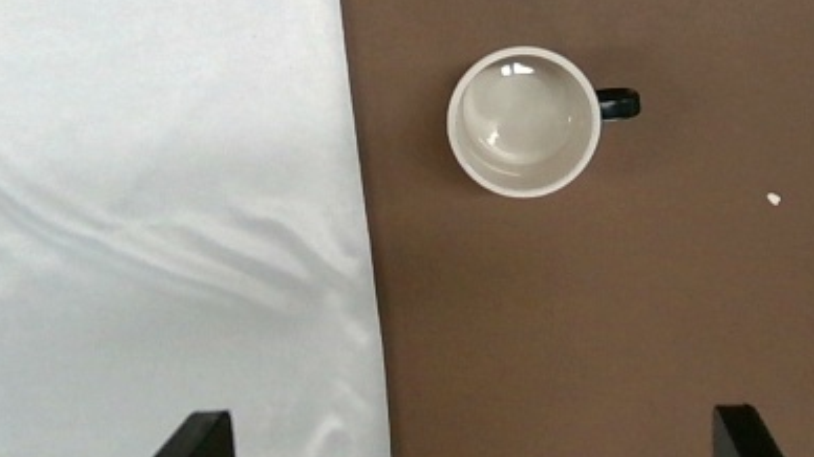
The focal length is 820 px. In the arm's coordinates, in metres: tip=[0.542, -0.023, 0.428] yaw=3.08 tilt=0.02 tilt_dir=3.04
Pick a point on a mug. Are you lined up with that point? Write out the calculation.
Mug: pixel (527, 116)
Spot straight below the gripper: (499, 139)
Gap right in the picture ≈ 0.021 m
Gap up in the picture ≈ 0.015 m
Picture right, in the arm's axes = (cos(yaw), sin(yaw)) = (cos(3.08), sin(3.08)) = (-0.998, 0.062)
Picture up, in the arm's axes = (-sin(yaw), cos(yaw)) = (-0.062, -0.998)
Move = gap right · picture right + gap up · picture up = 0.021 · (-0.998, 0.062) + 0.015 · (-0.062, -0.998) = (-0.022, -0.014) m
New position = tip + move = (0.542, -0.023) + (-0.022, -0.014) = (0.520, -0.037) m
Length of the move = √((-0.022)² + (-0.014)²) = 0.026 m
Lined up (within 0.02 m)? 0.026 ≥ 0.02, so no
